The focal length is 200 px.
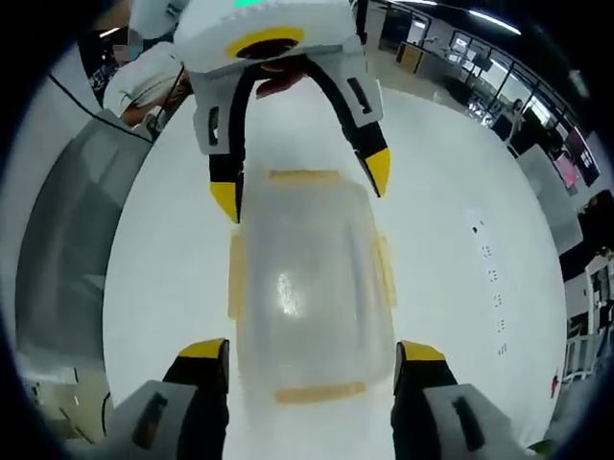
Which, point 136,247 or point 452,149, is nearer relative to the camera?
point 136,247

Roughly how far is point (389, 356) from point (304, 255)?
5.81 inches

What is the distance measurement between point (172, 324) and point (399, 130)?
0.503 m

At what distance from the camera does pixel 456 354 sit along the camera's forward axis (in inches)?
7.06

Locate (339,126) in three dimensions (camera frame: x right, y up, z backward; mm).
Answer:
(56, 217, -324)

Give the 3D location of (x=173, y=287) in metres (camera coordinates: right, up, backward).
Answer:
(-0.159, -0.051, -0.194)

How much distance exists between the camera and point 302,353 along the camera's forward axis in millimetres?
175

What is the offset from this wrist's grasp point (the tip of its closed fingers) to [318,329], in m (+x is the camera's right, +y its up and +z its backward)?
(-0.002, -0.027, -0.056)

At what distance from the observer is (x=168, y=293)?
191 mm

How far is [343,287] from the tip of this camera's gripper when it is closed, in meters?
0.085

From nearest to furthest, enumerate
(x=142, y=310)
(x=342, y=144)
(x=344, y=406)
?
(x=344, y=406) < (x=142, y=310) < (x=342, y=144)

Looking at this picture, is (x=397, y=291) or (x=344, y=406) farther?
(x=397, y=291)

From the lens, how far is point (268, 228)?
0.231 meters

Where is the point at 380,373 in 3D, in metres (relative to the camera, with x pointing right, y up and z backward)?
(0.076, -0.137, -0.172)

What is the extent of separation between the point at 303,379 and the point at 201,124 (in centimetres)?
23.7

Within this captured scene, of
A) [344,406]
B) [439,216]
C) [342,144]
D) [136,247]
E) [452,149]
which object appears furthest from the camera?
[452,149]

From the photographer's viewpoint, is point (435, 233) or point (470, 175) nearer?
point (435, 233)

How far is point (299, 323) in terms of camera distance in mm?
187

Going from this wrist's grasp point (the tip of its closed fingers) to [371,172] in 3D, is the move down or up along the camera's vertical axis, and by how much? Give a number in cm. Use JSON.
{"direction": "up", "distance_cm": 11.2}

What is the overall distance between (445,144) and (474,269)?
30.8cm

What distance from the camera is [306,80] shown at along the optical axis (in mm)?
420

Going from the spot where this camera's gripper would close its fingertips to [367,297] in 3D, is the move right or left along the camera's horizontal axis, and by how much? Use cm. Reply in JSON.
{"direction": "right", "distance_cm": 5.2}

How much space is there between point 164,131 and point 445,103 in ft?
11.806

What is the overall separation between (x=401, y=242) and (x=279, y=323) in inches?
6.80

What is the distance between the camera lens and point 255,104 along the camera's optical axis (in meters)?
0.350

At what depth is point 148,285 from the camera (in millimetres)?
191

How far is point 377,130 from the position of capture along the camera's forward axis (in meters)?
0.124
